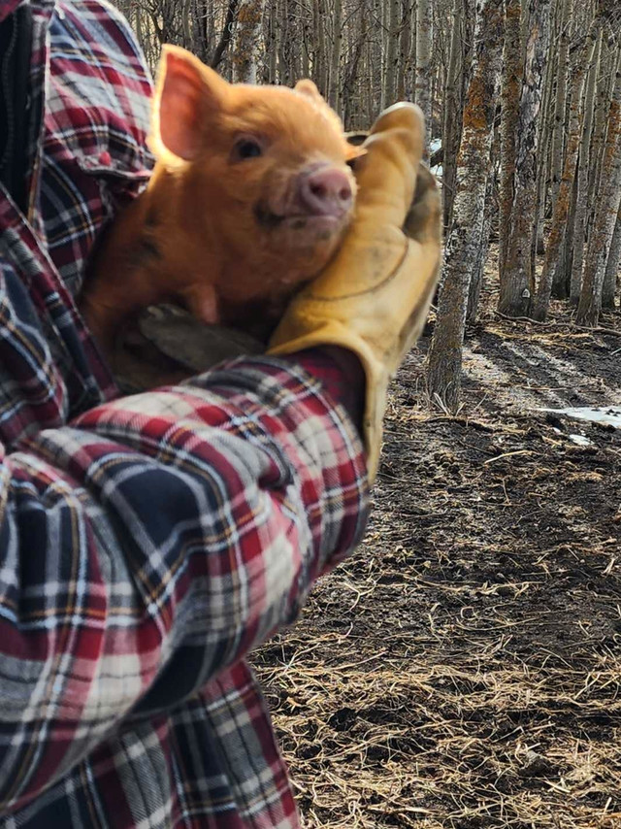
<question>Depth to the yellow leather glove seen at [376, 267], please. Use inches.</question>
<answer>31.8</answer>
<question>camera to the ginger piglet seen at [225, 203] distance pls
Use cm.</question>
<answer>87.9</answer>
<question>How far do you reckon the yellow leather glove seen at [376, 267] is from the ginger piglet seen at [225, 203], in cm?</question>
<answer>12.6</answer>
